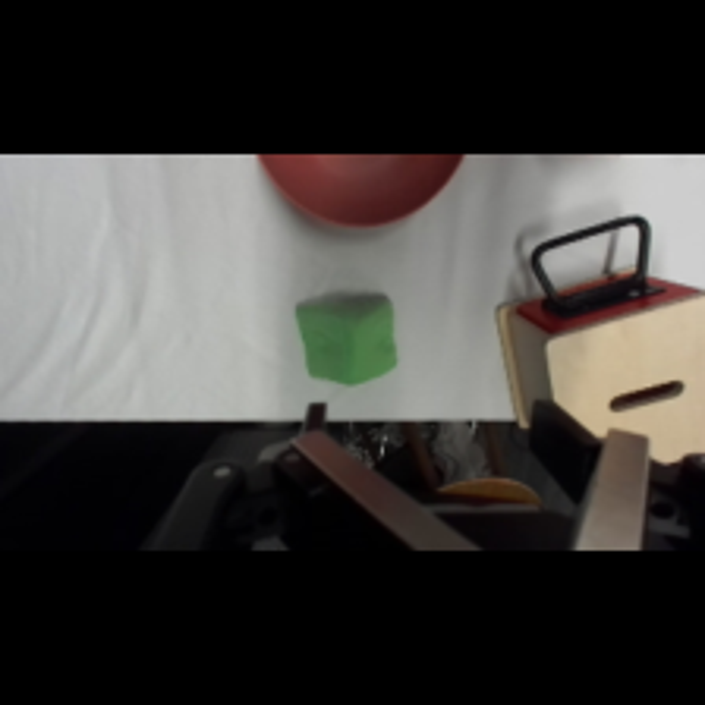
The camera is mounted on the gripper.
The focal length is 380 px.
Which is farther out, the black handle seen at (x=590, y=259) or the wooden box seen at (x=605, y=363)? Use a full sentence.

Between the black handle seen at (x=590, y=259) and the wooden box seen at (x=605, y=363), the one lying at greater depth is the black handle.

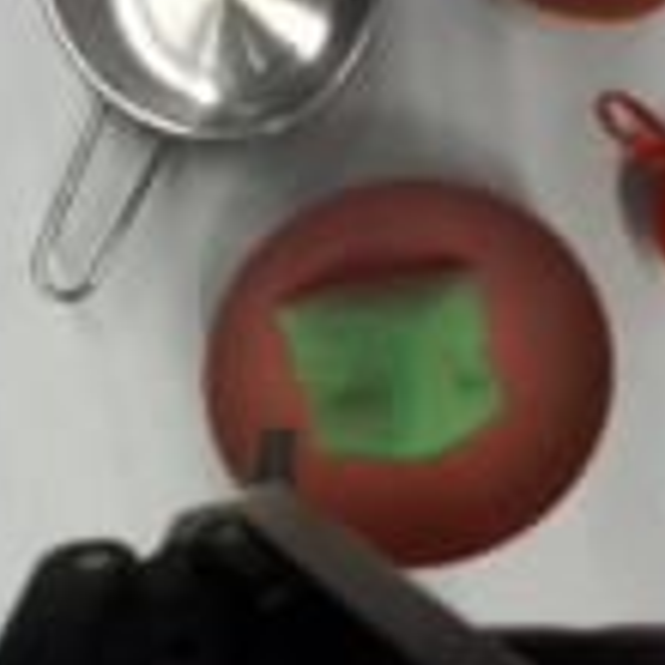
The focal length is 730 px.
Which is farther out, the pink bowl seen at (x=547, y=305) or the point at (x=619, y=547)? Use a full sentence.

Between the pink bowl seen at (x=547, y=305) and the point at (x=619, y=547), the one lying at greater depth is the point at (x=619, y=547).

